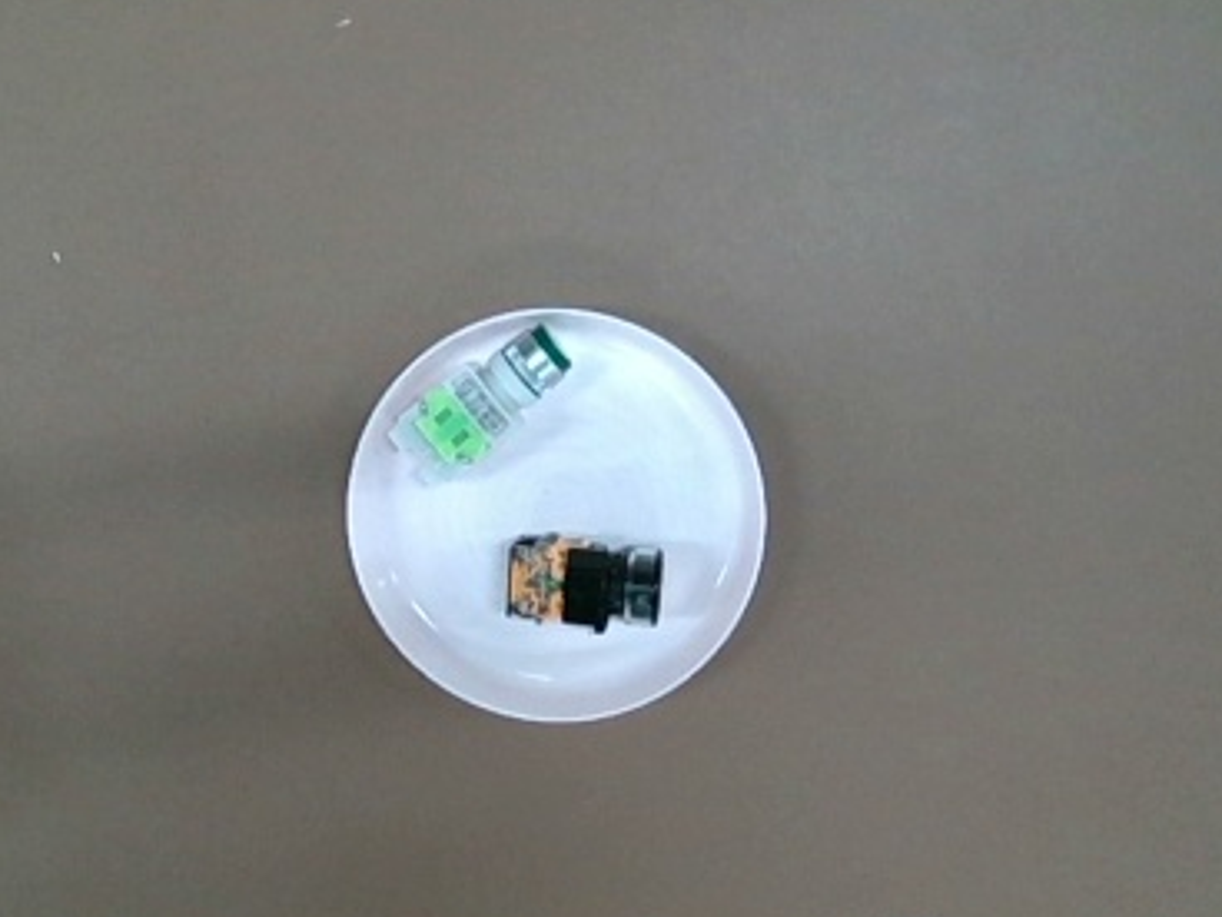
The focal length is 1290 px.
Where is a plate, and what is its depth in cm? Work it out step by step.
Pixel: (632, 450)
Endpoints: (350, 514), (765, 514)
Apparent size = 765 - 350 = 415 px
Physical size: about 18.2 cm
Depth = focal length * physical size / apparent size = 1290 * 18.2 / 415 = 56.6 cm
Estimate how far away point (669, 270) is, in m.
0.56
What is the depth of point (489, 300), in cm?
56.6
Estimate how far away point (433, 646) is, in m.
0.58
